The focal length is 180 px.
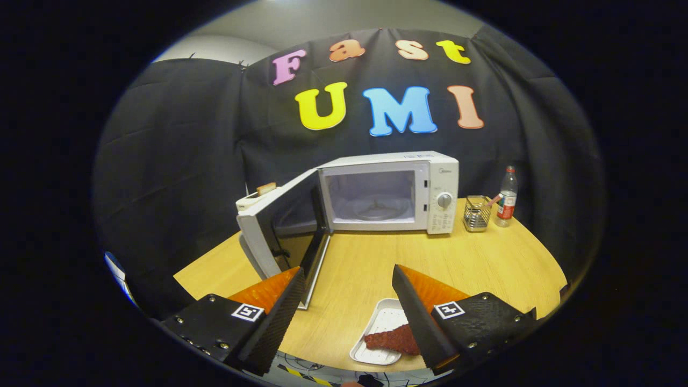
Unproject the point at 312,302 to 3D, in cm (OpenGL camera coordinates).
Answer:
(-7.4, -23.5, -29.3)

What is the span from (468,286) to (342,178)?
18.35 inches

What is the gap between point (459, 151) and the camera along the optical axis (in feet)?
2.332

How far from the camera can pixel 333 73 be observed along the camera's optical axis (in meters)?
0.731

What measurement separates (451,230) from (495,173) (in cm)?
58.4

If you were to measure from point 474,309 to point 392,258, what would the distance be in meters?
0.360

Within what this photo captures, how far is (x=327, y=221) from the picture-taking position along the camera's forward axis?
1.774 ft

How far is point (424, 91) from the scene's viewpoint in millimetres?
655

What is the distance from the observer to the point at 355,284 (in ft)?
1.094

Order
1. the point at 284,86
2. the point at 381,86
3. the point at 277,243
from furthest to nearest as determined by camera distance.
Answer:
the point at 284,86 → the point at 381,86 → the point at 277,243

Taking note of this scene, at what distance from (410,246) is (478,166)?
2.119 feet

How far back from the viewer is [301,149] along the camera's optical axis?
2.971 ft

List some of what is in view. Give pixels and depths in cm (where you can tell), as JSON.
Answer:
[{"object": "metal caddy", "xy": [477, 213], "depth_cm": 41.5}, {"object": "wooden worktop", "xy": [371, 269], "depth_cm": 37.4}, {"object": "white tray", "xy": [388, 317], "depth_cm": 22.9}, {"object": "white microwave", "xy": [398, 191]}]

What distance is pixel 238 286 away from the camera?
0.329 metres

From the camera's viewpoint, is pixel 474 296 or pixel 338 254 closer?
pixel 474 296

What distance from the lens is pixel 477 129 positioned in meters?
0.639

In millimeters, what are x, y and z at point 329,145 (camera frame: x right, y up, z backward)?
(-104, 327, -875)

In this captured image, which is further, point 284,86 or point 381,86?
point 284,86
